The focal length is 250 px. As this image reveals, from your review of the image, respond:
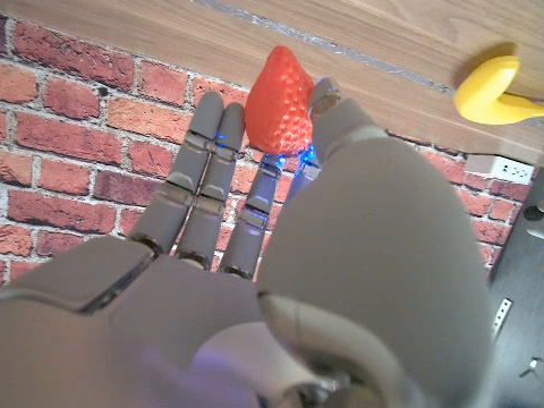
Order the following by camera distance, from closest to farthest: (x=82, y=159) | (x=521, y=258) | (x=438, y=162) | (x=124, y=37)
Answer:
(x=124, y=37) → (x=82, y=159) → (x=438, y=162) → (x=521, y=258)

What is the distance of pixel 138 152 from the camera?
19.40 inches

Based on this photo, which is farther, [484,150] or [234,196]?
[484,150]

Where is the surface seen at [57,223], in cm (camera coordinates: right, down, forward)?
(-43.4, 3.7, 47.7)

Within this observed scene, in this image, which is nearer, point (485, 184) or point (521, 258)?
point (485, 184)

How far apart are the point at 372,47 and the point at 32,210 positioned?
62.3 cm

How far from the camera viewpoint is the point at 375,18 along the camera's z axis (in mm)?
230

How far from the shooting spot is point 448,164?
738 millimetres

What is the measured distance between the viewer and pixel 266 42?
315 mm

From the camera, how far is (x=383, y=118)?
553 millimetres

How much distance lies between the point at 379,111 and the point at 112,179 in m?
0.542

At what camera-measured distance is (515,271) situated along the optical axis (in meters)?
1.722

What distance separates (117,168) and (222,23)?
34.7cm

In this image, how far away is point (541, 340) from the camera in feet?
5.027

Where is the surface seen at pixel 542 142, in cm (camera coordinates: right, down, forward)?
(48.5, -10.2, 49.4)

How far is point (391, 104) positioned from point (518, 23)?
0.818 ft

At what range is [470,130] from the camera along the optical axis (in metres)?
0.514

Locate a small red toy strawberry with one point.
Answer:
(278, 102)
